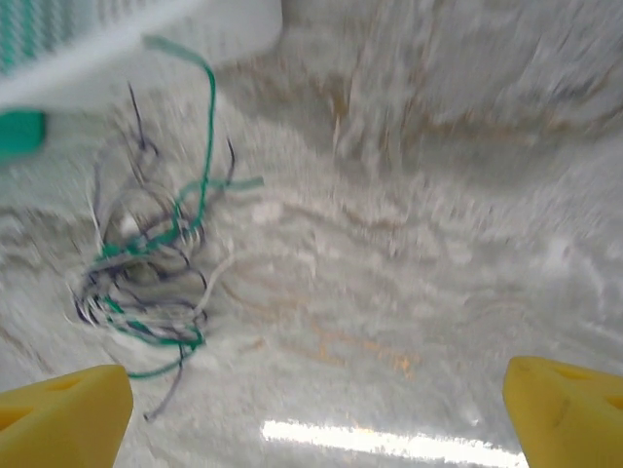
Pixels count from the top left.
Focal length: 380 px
The side of the gripper that the white basket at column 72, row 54 is on is the left.
The white basket lies ahead of the gripper tips, along the gripper axis, by 13.6 cm.
To line up on the white basket, the camera view shows the gripper should go up.
